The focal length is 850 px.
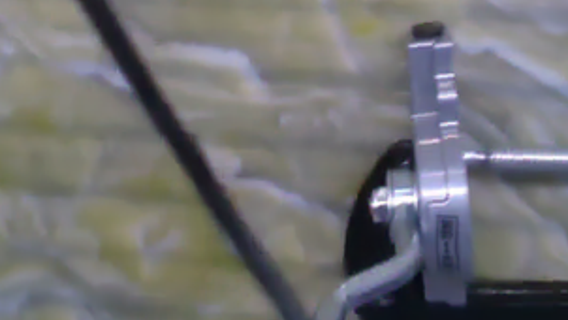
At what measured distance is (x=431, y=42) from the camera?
0.41 metres

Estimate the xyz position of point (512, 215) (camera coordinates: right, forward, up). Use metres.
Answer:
(0.125, 0.469, -0.030)

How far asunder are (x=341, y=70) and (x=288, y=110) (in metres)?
0.04

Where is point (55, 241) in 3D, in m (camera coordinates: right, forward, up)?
(-0.140, 0.525, -0.050)

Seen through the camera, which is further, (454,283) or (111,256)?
(111,256)

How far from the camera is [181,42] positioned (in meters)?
0.46

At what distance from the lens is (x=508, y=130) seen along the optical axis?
0.45 m

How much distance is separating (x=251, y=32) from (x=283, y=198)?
100mm

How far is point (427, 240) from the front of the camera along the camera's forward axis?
1.320 ft

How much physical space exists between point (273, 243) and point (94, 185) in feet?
0.36

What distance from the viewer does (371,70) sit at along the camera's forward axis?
44.6cm

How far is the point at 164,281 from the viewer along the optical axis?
526 millimetres

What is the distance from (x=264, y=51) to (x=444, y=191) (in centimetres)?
12.5

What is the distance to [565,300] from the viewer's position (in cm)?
47.3

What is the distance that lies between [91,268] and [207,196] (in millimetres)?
94

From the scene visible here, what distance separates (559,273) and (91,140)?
27.6 centimetres

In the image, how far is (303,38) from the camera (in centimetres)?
44.3

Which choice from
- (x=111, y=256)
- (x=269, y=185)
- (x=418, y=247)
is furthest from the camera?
(x=111, y=256)

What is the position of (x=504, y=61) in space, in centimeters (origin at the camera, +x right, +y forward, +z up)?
(11.3, 43.2, 5.1)

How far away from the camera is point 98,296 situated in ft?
1.77

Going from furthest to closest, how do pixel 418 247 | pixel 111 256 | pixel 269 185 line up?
pixel 111 256 → pixel 269 185 → pixel 418 247

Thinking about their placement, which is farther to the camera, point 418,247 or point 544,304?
point 544,304

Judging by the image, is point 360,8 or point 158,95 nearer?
point 360,8
